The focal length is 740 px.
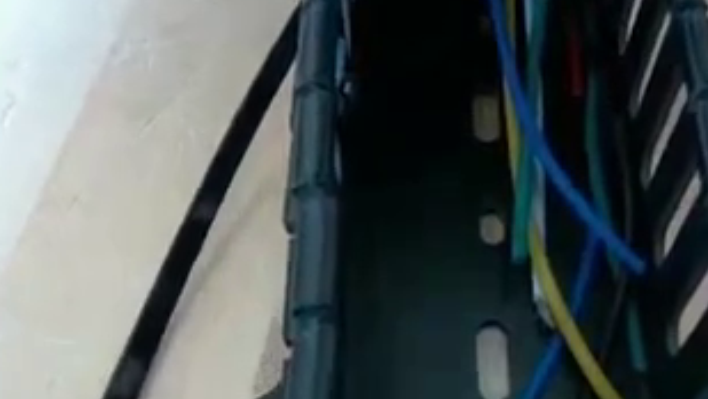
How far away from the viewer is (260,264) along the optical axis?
13.5 centimetres

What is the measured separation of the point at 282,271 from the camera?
0.134m

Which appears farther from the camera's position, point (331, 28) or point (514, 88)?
point (514, 88)

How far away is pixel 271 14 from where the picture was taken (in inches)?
6.60

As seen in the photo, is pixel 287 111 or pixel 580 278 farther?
pixel 287 111

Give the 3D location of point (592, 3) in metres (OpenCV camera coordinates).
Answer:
(0.047, -0.039, 0.147)

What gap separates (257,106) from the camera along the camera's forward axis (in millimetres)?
155

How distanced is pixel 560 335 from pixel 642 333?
0.044 feet

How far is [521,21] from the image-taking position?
0.145 metres

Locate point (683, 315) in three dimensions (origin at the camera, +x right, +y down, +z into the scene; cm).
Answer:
(5.0, 1.7, 10.7)

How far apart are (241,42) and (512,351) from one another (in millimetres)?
88

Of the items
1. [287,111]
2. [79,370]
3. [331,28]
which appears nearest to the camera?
[331,28]

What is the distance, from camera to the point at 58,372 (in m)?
0.127

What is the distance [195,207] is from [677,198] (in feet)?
0.280

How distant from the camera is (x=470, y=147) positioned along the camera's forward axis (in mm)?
141

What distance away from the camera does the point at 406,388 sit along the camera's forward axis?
0.379ft

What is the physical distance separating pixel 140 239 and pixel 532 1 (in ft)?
0.282

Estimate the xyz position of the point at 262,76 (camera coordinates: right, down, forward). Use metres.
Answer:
(-0.018, -0.025, 0.159)

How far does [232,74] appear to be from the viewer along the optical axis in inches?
6.28

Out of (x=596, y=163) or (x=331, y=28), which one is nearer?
(x=331, y=28)

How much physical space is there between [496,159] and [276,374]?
5.6 centimetres

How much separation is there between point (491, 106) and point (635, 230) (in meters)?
0.039

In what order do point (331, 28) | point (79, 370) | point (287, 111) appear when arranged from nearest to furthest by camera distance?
1. point (331, 28)
2. point (79, 370)
3. point (287, 111)
